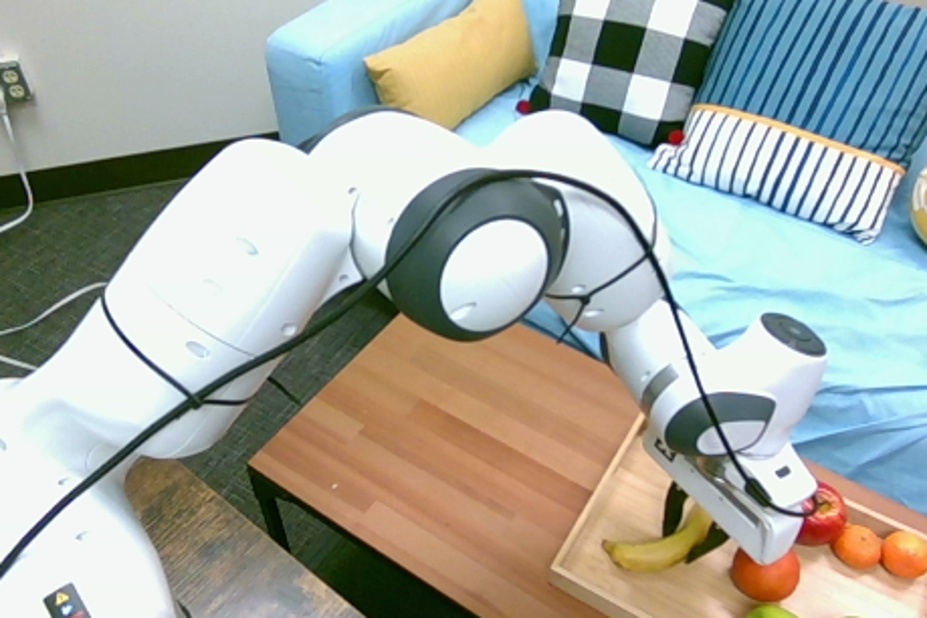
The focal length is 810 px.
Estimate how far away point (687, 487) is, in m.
0.93
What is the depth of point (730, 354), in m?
0.76
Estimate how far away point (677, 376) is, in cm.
76.0
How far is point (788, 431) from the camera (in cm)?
80.9
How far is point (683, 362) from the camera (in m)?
0.77
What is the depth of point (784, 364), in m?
0.75
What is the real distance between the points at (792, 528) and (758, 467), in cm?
7.2
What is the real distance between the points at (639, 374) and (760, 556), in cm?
25.0
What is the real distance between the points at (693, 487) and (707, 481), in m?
0.03
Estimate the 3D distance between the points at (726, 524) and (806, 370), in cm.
22.2
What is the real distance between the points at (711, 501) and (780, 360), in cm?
22.3
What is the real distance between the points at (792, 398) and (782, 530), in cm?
14.3
